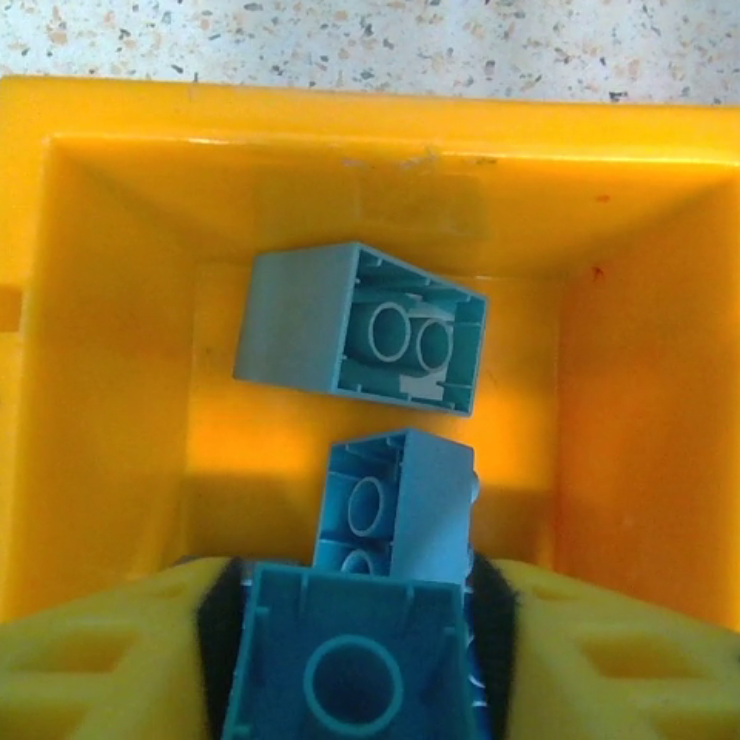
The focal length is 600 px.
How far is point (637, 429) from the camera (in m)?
0.11
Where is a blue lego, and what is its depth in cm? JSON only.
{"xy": [344, 319], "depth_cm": 12.2}
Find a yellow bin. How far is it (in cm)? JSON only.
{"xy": [629, 238], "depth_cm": 11.5}
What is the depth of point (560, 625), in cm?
6.7
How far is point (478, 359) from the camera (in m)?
0.15
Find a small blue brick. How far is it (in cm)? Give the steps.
Location: (347, 655)
Edges: (241, 652), (464, 652)
Size in the image = 464 - 241 = 223 px
Real size ≈ 3.2 cm
Distance from the camera = focal length * real size / size in the image = 600 * 3.2 / 223 = 8.6 cm
